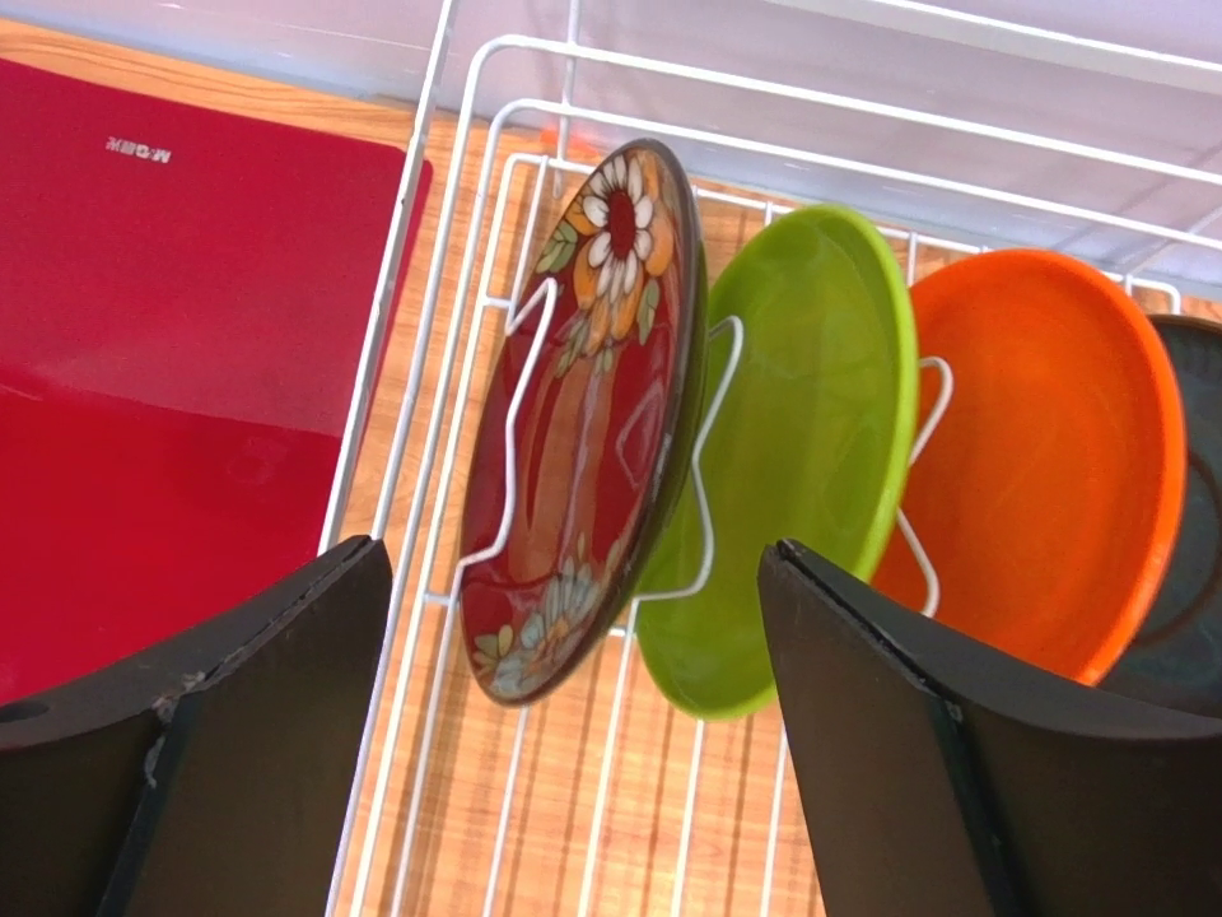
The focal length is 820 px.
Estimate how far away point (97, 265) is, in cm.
31.6
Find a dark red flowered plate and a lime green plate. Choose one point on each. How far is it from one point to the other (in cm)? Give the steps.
Dark red flowered plate: at (606, 422), depth ≈ 19.5 cm
Lime green plate: at (803, 466), depth ≈ 21.2 cm
Offset across the image ≈ 5.3 cm
Depth offset = 21.2 - 19.5 = 1.7 cm
Straight-line distance = sqrt(offset across the image^2 + depth offset^2) = sqrt(5.3^2 + 1.7^2) = 5.6 cm
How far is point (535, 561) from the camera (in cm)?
21.1
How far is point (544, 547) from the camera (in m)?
0.209
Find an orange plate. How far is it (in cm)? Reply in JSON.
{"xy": [1046, 479], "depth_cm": 21.3}
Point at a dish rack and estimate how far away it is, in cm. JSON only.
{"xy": [606, 797], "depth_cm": 29.6}
